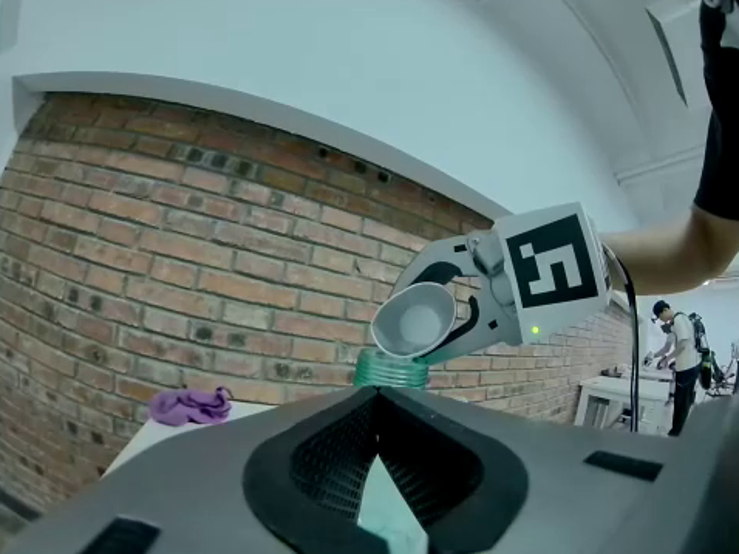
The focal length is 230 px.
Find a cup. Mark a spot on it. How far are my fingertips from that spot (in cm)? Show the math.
Where the fingertips would meet: at (391, 382), depth ≈ 11.0 cm
Cup: at (415, 319), depth ≈ 22.6 cm
Forward = object depth - fingertip depth = 22.6 - 11.0 = 11.6 cm
Right of the fingertips ≈ 3.1 cm
Down from the fingertips ≈ -0.9 cm
Total distance = √(forward² + right² + down²) = √(11.6² + 3.1² + (-0.9)²) = 12.0 cm
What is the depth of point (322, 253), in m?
0.589
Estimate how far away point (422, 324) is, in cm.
22.4
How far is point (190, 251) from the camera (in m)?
0.458
